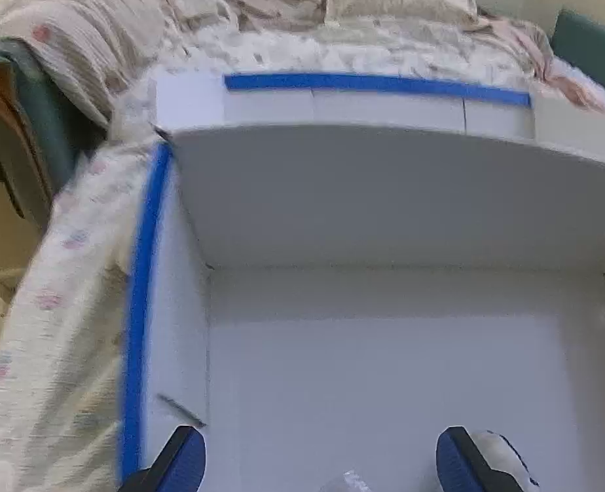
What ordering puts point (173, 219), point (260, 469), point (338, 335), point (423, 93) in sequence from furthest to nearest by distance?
point (423, 93) > point (338, 335) > point (260, 469) > point (173, 219)

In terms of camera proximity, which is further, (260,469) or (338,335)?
(338,335)

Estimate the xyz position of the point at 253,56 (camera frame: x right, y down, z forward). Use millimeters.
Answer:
(-105, -410, 792)

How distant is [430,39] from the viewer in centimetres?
86.3

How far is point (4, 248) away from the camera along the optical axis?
2.422ft

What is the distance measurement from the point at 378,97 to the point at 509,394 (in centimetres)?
30.6

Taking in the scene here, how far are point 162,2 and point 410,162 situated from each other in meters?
0.924

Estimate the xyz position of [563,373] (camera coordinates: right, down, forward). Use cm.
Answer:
(18.8, 8.3, 23.6)

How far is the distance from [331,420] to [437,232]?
0.133 metres

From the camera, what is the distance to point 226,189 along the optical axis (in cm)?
20.7

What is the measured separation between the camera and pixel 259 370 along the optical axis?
0.237 m

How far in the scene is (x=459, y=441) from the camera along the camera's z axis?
89mm

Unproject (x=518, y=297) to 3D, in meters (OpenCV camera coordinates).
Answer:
(0.160, 0.032, 0.267)

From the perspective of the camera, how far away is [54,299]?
0.288 metres

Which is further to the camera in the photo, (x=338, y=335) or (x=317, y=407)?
(x=338, y=335)

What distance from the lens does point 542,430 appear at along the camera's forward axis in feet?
0.701

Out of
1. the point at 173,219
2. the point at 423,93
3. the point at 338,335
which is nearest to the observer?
the point at 173,219

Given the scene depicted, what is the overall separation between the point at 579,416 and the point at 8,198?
891mm

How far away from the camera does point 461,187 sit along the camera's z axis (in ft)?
0.683

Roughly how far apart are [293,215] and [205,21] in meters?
0.889

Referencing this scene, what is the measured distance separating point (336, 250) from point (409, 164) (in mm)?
84

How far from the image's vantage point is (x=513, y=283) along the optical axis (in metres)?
0.273

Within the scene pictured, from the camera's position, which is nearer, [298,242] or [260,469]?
[260,469]
